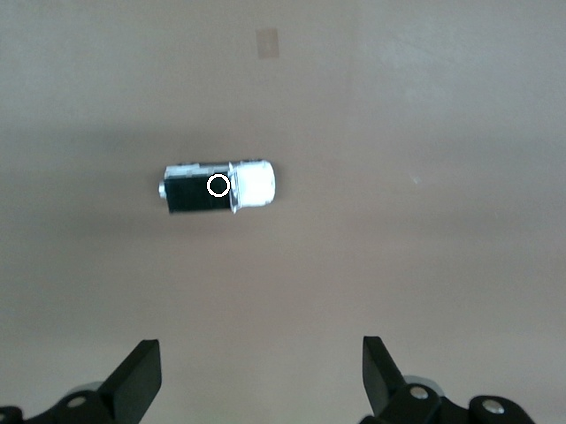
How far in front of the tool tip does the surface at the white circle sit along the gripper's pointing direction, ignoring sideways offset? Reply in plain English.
Approximately 22.3 cm.
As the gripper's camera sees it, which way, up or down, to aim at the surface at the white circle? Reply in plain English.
Nudge it up.
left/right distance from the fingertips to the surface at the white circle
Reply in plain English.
Roughly 6.5 cm to the left for the surface at the white circle.
